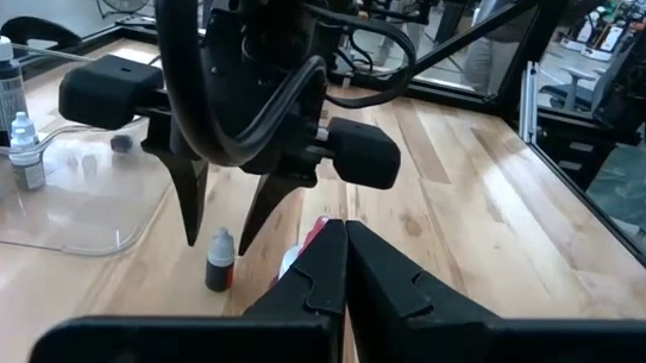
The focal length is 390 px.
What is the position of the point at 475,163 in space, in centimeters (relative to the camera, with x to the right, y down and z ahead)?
(21.2, -2.5, 54.1)

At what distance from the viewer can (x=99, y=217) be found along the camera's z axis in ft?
0.987

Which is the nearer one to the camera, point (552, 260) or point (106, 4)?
point (552, 260)

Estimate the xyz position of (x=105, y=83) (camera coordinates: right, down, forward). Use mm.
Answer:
(-112, -50, 194)

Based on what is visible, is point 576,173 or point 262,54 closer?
point 262,54

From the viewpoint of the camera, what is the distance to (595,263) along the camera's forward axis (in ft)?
1.304

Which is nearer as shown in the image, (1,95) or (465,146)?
(1,95)

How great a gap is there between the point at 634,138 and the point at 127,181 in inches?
35.69

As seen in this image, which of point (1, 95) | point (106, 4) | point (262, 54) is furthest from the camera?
point (106, 4)

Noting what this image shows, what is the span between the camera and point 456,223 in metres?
0.406

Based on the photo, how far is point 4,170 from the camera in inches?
11.33

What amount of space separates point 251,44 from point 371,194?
258 mm

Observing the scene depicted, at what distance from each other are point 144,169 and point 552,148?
75.3 centimetres

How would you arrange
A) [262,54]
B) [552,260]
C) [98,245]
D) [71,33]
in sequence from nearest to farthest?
[262,54] → [98,245] → [552,260] → [71,33]

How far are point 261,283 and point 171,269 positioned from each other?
65 millimetres

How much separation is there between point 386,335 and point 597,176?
3.201ft

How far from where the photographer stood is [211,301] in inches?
10.24

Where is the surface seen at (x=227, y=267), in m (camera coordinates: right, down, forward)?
(-0.065, 0.058, 0.261)

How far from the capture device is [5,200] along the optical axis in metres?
0.293

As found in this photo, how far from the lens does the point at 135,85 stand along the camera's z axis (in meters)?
0.199

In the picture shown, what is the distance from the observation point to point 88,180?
0.336 meters

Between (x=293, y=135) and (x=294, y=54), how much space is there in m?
0.052

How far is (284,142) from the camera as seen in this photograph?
0.560 ft
